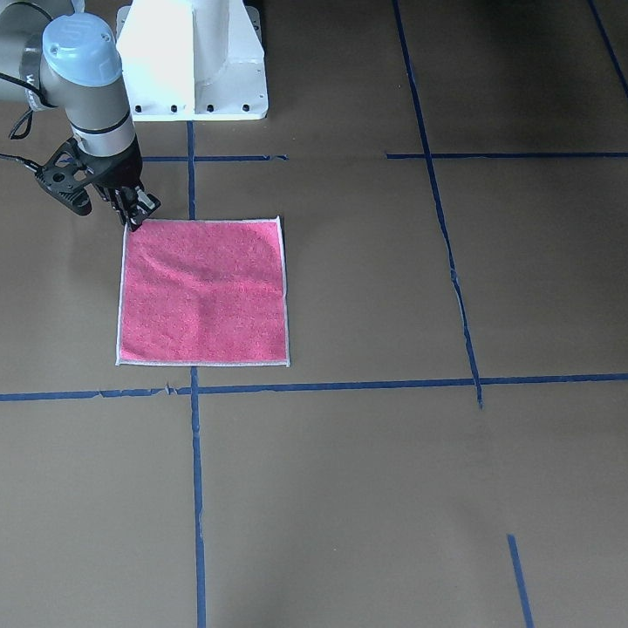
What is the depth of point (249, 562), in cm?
74.9
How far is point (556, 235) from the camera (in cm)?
96.8
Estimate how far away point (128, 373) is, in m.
0.842
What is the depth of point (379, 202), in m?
0.977
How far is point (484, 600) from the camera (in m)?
0.733
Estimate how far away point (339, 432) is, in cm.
81.9
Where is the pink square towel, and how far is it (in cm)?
(194, 292), 89.0 cm
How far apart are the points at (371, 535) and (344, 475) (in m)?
0.079
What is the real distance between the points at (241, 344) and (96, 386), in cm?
21.1
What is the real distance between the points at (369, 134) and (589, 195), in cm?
38.1
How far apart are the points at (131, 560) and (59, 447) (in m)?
0.173
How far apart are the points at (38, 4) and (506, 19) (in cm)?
90.8
